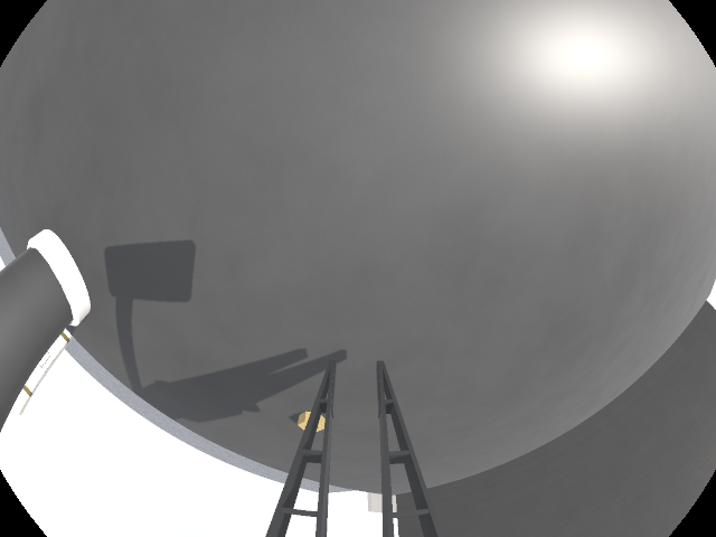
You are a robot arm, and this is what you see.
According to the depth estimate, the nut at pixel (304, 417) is 17.9 cm from the camera.
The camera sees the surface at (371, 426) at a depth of 20.0 cm.
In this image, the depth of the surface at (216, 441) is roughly 25.3 cm.
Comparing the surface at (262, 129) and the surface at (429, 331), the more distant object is the surface at (429, 331).
